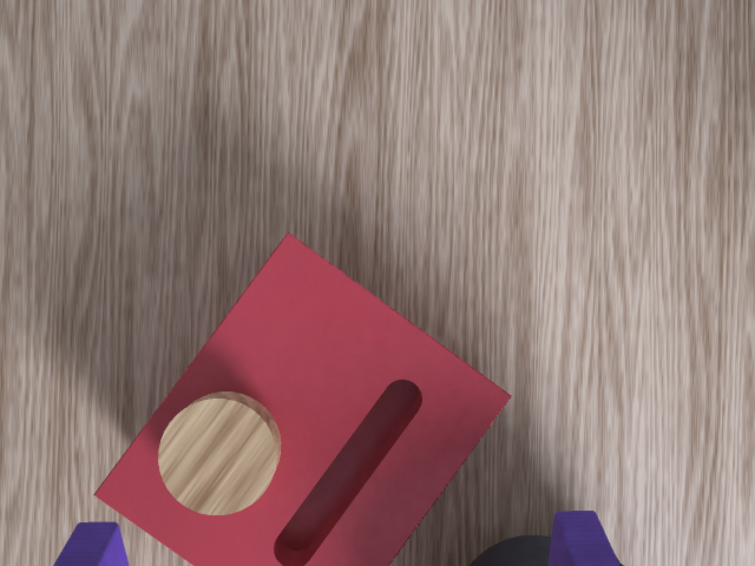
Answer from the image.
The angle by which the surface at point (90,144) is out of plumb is 90 deg.
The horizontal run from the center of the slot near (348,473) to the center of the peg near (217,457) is 4.2cm.
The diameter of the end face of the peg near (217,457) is 3.7cm.
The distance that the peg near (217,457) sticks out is 1.2cm.
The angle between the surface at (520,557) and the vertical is 9 deg.
